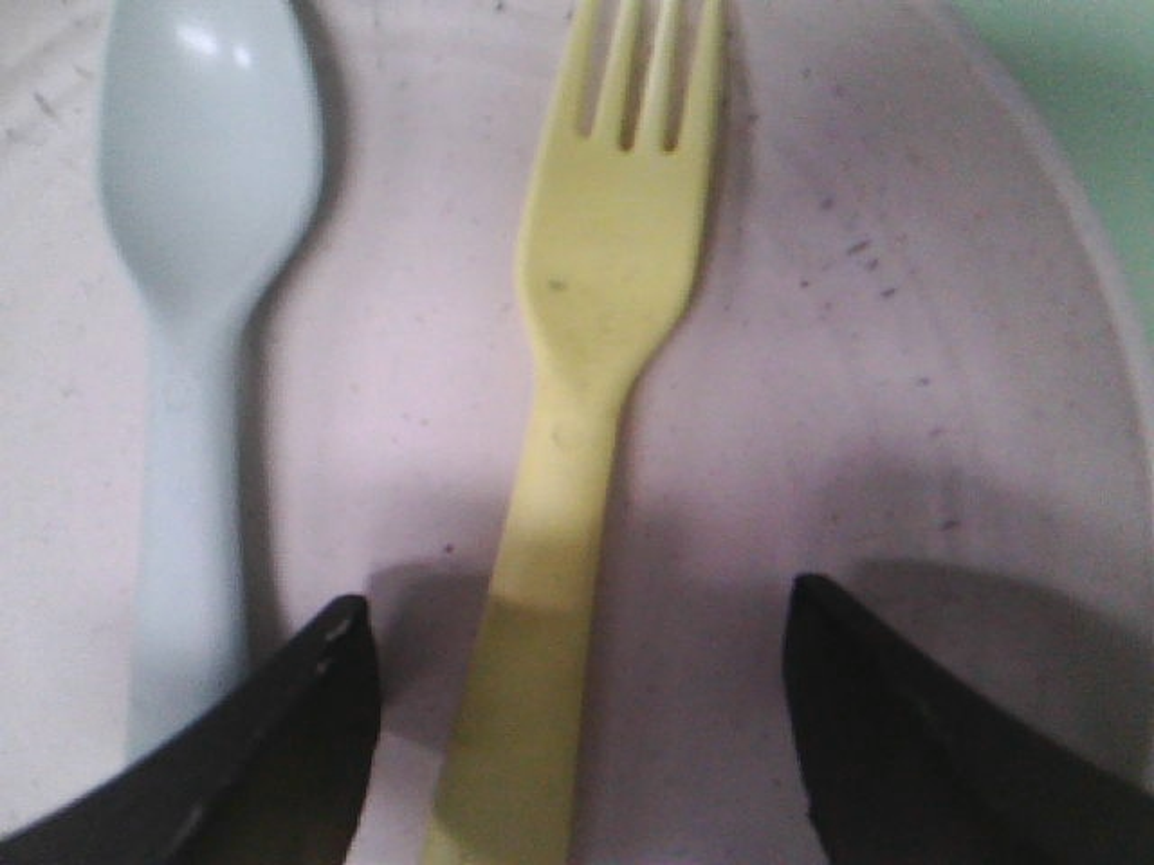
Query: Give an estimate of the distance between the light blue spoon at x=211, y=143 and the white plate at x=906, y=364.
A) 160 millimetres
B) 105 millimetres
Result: B
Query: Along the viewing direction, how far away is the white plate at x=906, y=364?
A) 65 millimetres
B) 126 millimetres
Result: B
